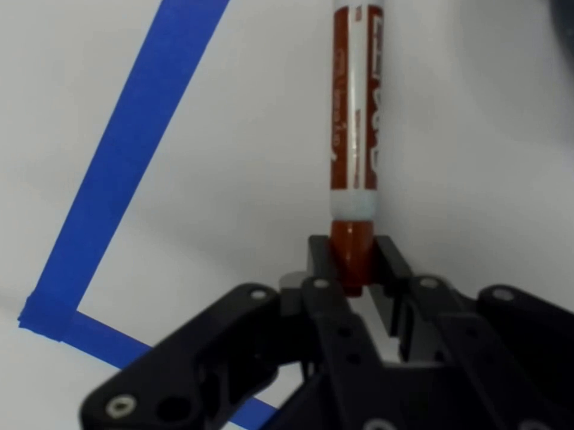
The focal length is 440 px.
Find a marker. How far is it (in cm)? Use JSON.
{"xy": [357, 51], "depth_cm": 15.7}
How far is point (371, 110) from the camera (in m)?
0.159
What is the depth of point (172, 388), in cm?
8.7
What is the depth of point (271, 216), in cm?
20.7
